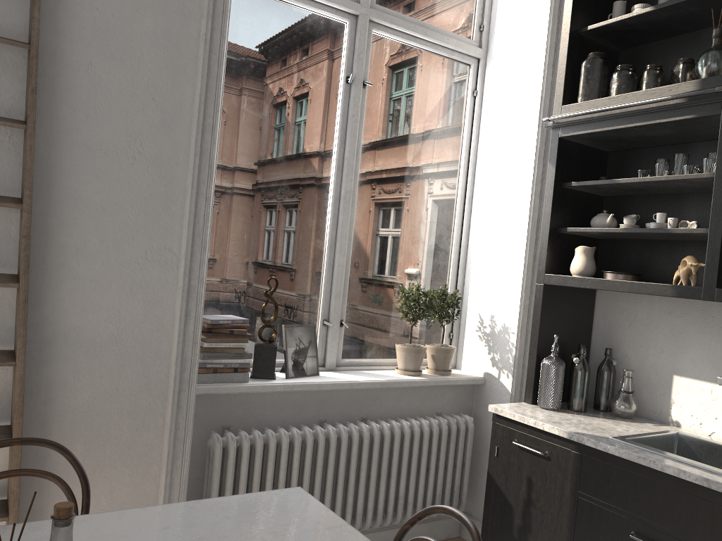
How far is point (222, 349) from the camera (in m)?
2.87
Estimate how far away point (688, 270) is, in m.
2.47
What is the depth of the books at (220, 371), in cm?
286.7
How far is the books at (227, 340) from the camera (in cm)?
288.2
